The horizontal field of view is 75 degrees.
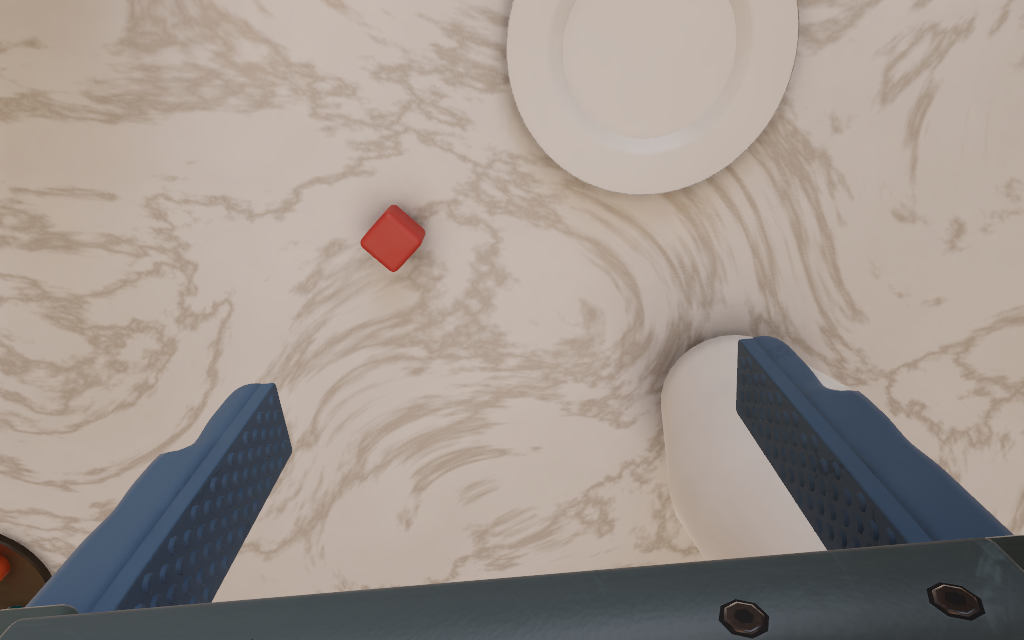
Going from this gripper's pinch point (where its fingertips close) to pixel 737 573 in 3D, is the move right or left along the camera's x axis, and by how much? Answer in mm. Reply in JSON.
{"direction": "right", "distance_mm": 25}

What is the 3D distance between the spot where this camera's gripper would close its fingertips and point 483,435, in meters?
0.603

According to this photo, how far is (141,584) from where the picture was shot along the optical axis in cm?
10.1

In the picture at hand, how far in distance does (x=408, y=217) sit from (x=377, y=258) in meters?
0.053

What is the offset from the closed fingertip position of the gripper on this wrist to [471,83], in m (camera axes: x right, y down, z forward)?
(-0.037, -0.238, 0.452)

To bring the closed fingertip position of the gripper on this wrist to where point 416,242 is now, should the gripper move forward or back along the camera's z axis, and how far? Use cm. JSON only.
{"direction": "forward", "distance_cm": 46.2}

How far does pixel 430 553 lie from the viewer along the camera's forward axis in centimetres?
81.4

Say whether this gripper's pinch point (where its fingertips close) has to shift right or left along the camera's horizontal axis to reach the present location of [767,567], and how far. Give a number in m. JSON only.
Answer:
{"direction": "right", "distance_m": 0.028}

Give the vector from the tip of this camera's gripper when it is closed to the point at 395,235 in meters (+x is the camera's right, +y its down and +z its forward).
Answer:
(-0.108, -0.098, 0.458)

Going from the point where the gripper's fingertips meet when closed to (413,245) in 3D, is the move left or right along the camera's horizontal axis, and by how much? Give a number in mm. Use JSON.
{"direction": "left", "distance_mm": 92}

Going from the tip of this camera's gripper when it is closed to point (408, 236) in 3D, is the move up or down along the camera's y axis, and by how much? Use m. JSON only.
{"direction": "up", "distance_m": 0.097}

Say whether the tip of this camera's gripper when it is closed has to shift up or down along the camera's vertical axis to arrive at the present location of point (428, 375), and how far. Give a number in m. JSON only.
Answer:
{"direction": "down", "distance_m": 0.042}

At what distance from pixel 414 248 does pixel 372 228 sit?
4.3cm

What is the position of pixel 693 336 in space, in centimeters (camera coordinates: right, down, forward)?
(19.5, 1.8, 71.2)

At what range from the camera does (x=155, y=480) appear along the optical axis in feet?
0.403

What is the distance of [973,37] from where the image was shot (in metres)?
0.607

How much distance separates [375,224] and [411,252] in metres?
0.042

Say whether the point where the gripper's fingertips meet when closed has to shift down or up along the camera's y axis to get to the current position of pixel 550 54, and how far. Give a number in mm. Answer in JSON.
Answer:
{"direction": "up", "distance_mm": 257}

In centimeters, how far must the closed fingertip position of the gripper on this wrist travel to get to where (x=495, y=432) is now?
60.0

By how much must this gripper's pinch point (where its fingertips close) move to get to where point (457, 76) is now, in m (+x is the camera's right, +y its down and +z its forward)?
(-0.050, -0.244, 0.450)
